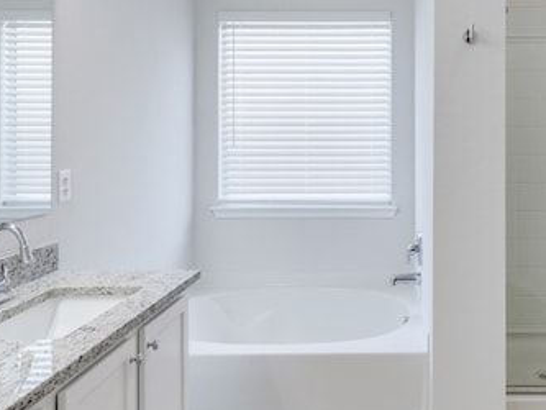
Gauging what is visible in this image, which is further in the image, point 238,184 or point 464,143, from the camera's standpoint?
point 238,184

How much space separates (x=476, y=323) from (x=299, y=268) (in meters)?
1.47

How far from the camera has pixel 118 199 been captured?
2457 mm

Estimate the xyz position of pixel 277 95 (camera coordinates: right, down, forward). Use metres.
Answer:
(0.04, -0.68, 3.31)

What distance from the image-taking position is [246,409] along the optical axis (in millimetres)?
2418

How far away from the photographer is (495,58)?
192 cm

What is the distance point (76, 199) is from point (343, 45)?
1817mm

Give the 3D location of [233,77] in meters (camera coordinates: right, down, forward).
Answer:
(-0.23, -0.79, 3.35)

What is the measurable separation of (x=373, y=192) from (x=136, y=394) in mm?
2069

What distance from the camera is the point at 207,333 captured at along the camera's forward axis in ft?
10.3

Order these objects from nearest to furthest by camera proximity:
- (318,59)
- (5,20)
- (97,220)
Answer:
(5,20) < (97,220) < (318,59)

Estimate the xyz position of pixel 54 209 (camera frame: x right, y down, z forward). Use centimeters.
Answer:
(-72, 0, 202)

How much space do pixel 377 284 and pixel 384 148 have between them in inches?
32.7

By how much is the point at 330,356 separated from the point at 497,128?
3.81 ft

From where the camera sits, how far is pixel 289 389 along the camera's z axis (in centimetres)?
237

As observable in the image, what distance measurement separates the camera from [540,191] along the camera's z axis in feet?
7.96

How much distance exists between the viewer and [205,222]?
3.46 m

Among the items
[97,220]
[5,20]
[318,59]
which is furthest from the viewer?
[318,59]

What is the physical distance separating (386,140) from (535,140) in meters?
1.00

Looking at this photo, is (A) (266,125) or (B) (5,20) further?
(A) (266,125)

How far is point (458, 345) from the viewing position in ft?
6.82

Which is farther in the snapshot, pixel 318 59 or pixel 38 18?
pixel 318 59

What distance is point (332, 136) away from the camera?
129 inches
